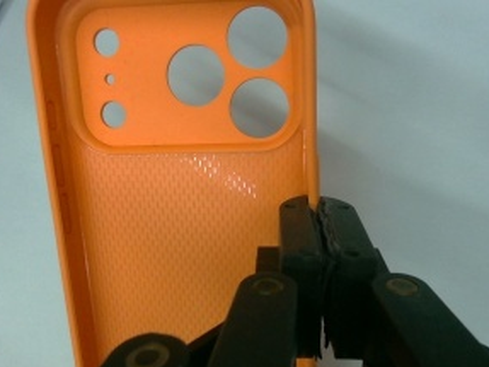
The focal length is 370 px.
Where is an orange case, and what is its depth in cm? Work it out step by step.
Position in the image: (171, 186)
Opposite edges: (50, 193), (317, 187)
Apparent size = sqrt((317 - 50)^2 + (193 - 187)^2) = 267 px
True size: about 6.4 cm
Distance = focal length * true size / apparent size = 370 * 6.4 / 267 = 8.9 cm
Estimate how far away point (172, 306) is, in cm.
10.0
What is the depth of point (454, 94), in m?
0.140
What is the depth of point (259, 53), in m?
0.152
